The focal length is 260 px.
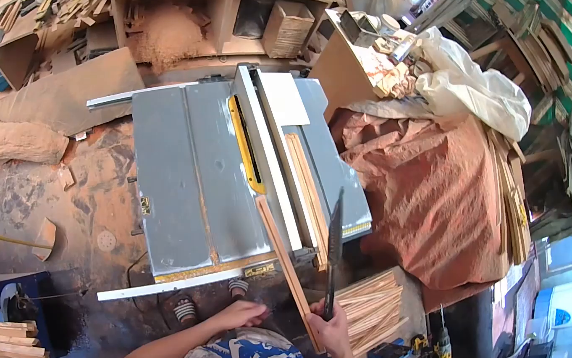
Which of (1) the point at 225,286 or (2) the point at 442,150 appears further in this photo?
(1) the point at 225,286

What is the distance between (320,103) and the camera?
2.976 feet

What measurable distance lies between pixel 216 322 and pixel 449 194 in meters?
1.032

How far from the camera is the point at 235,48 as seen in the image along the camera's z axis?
172.0 cm

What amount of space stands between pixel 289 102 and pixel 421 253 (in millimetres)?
952

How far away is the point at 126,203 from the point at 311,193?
1.245 metres

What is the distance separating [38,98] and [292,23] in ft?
5.875

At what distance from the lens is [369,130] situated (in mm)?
1274

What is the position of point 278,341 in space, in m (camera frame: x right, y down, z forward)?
(-0.006, 0.424, 0.583)

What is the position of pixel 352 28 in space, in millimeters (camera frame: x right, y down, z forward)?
(371, -770, 1137)

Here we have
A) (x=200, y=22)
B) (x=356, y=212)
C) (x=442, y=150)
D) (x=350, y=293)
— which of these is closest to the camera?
(x=356, y=212)

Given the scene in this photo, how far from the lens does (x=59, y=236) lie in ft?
3.771

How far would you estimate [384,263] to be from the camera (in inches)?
53.11

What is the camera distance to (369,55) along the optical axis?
3.997 feet

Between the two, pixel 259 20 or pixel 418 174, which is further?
pixel 259 20

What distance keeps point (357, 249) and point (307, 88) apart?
1.054 m

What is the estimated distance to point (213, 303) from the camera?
1.338 meters

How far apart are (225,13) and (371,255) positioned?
1700 millimetres

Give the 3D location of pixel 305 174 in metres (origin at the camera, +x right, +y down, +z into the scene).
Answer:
(0.056, -0.012, 0.745)

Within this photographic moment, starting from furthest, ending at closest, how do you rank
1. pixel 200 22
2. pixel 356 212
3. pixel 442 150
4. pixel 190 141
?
pixel 200 22, pixel 442 150, pixel 356 212, pixel 190 141

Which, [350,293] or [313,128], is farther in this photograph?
[350,293]

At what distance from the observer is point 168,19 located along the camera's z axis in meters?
1.319

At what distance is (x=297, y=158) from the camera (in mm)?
749
